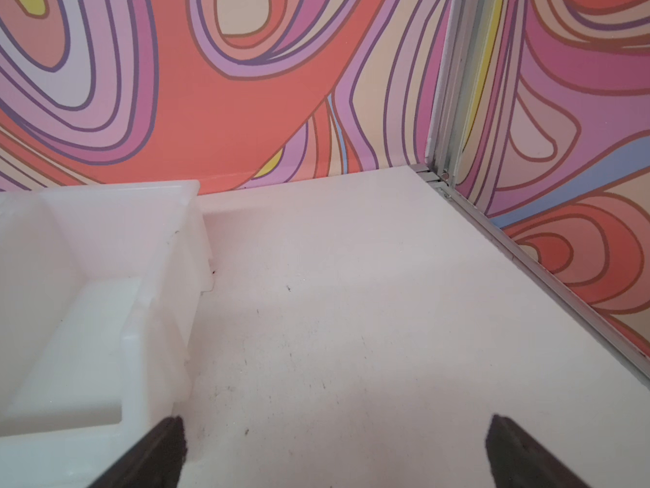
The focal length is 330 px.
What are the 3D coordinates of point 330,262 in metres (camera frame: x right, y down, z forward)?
(0.005, 0.016, 0.304)

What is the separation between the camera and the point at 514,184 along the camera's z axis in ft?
1.27

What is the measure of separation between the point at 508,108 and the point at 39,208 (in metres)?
0.46

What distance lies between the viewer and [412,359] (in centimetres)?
22.4

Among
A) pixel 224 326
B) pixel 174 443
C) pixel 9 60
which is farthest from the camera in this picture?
pixel 9 60

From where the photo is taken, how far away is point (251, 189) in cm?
41.8

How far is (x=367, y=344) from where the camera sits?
0.23 meters

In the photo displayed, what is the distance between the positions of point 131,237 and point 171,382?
0.13 m

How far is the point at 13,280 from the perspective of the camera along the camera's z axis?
0.21 metres

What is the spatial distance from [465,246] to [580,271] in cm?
12.1

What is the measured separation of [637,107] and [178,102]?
442mm

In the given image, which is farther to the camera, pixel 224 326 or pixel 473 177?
pixel 473 177

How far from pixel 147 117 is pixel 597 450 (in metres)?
0.48

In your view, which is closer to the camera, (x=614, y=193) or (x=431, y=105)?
(x=614, y=193)

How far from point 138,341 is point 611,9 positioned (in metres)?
0.40

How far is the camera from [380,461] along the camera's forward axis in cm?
17.6

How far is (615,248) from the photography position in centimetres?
28.6

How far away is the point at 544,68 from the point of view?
0.33 m

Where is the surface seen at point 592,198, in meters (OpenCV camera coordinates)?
(0.250, -0.040, 0.299)

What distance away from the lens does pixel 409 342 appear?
23.5cm

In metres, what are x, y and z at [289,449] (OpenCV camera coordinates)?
(-0.019, 0.107, 0.181)

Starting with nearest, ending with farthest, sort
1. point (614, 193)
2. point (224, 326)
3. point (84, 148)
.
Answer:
point (224, 326), point (614, 193), point (84, 148)
